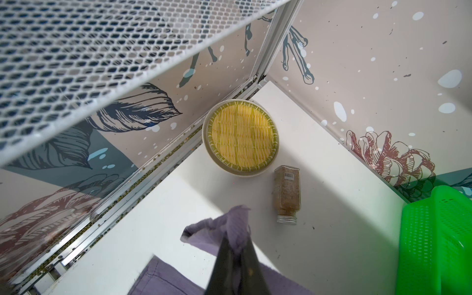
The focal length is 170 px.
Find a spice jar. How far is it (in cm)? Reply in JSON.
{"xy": [286, 193], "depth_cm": 35.5}
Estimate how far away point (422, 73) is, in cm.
33.8
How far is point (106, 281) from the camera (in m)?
0.28
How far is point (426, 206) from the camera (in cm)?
40.7
